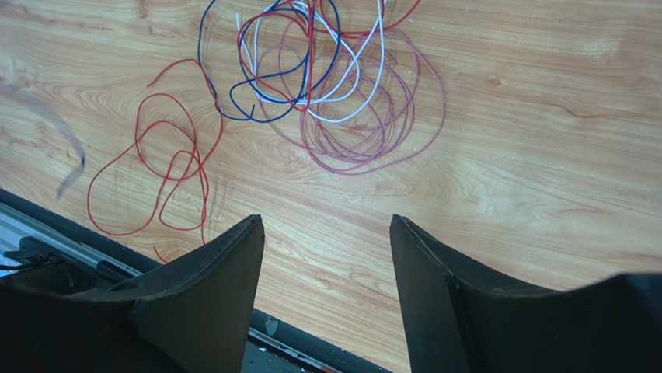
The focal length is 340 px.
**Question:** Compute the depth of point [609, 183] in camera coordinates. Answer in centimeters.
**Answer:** 22.9 cm

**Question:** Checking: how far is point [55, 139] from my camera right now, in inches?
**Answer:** 17.4 in

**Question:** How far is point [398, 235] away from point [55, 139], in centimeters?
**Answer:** 50.7 cm

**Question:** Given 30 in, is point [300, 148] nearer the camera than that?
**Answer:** yep

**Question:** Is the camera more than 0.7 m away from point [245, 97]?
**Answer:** nope

